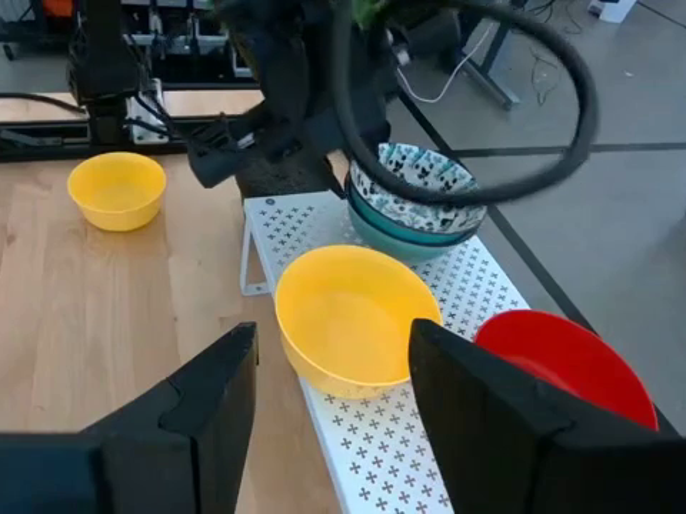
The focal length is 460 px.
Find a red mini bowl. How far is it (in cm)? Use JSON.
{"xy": [538, 341], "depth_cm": 35.2}
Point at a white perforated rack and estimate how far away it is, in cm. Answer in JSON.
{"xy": [383, 469], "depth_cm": 29.5}
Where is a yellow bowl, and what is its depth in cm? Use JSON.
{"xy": [355, 297], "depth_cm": 37.9}
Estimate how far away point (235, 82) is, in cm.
237.4
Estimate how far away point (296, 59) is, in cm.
25.4
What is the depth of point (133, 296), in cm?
52.8
